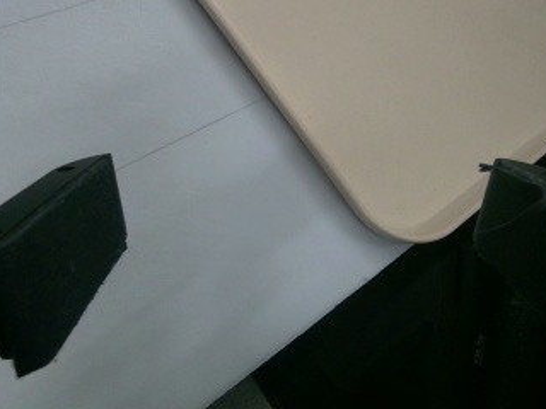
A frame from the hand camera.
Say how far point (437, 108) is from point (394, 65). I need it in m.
I'd say 0.036 m.
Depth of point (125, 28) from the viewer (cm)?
19.4 cm.
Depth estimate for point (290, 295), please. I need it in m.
0.166 m, roughly.
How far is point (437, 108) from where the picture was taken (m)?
I'd estimate 0.217 m.
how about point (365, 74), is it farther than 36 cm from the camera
no
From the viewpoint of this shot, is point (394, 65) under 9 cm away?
no
